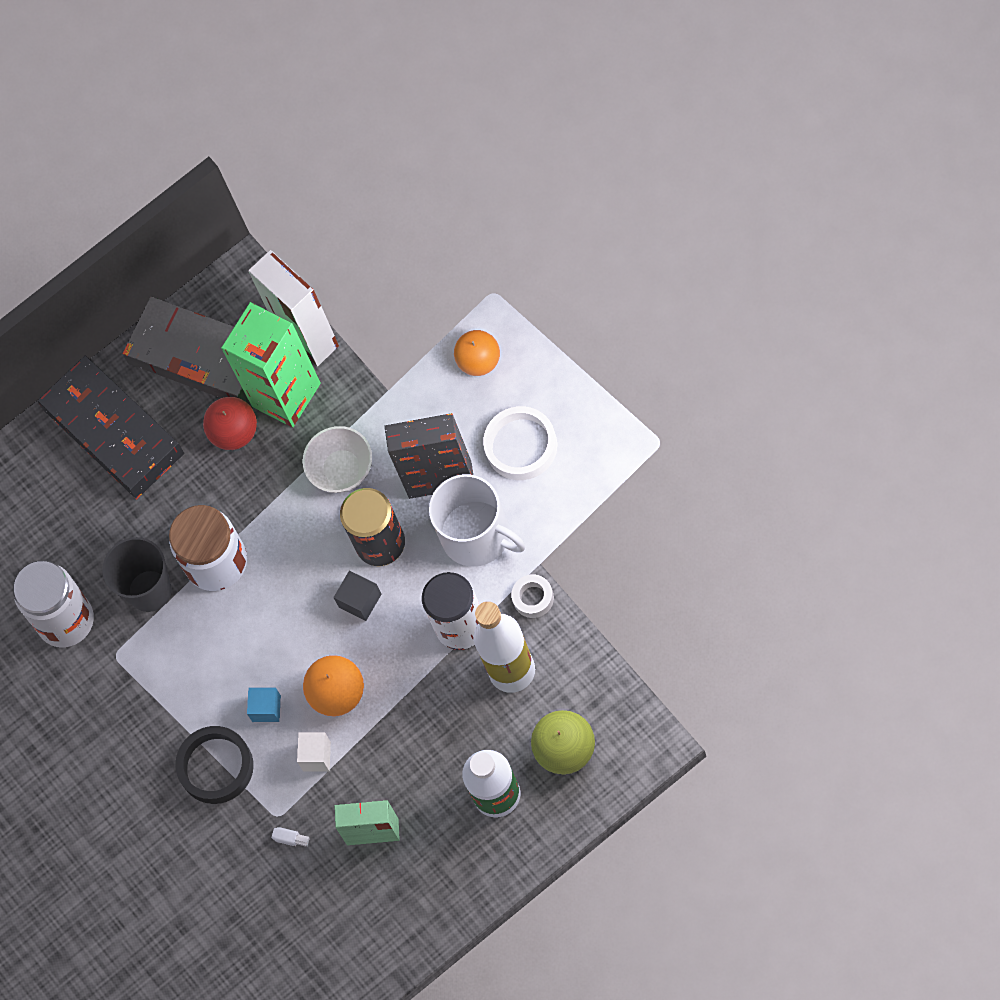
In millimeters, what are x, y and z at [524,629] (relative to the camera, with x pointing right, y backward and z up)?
(31, -4930, -165)

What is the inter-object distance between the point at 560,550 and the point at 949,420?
0.632 metres

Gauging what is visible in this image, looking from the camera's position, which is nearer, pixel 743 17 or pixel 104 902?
pixel 104 902

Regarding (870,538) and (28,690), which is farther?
(870,538)

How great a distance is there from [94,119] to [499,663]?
6.124 feet

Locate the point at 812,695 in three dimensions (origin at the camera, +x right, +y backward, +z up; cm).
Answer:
(47.2, -582.5, -29.5)

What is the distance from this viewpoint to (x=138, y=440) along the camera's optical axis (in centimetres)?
504.9

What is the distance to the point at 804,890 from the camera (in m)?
5.723

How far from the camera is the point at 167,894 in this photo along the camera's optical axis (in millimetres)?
4872

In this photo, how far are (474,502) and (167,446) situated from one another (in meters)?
0.411

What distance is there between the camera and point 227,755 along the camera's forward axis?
16.156ft

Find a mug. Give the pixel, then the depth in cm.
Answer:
[471,521], 498.6 cm

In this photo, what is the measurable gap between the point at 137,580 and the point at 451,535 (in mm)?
415

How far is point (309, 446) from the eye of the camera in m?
5.021

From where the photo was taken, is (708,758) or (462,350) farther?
(708,758)

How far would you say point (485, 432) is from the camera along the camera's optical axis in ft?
16.417

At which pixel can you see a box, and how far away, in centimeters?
(183,349), 508.9 centimeters

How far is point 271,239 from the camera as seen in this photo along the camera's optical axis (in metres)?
6.208

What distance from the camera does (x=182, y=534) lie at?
4917mm
